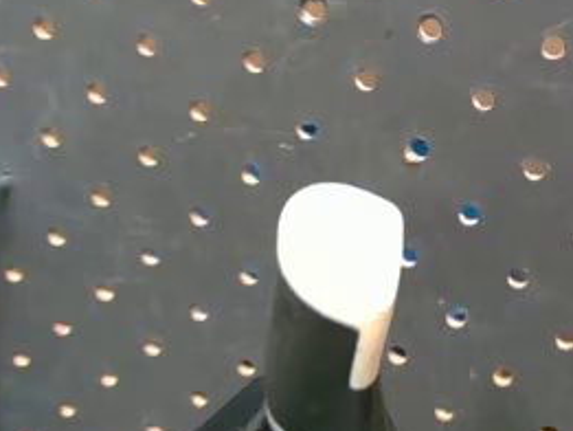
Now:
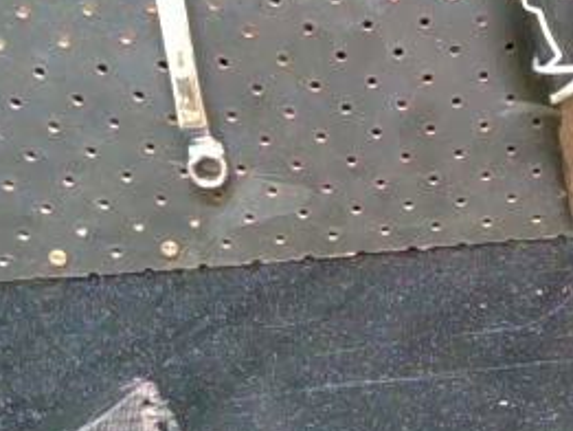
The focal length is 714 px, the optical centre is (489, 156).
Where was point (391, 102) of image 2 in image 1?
out of view
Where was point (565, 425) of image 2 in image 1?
out of view
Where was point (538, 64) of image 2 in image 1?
out of view
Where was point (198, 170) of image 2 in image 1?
out of view
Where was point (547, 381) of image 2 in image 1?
out of view
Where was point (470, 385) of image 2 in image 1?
out of view
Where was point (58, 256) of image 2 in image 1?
out of view
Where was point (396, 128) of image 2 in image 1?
out of view
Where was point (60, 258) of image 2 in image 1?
out of view
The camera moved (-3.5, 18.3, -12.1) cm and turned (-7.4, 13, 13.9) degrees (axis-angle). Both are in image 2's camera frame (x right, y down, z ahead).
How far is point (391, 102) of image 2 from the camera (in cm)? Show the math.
Same point in image 1: out of view, so can't triangulate
Estimated depth: about 34.2 cm
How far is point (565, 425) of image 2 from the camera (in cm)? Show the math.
Same point in image 1: out of view, so can't triangulate
Estimated depth: about 28.4 cm
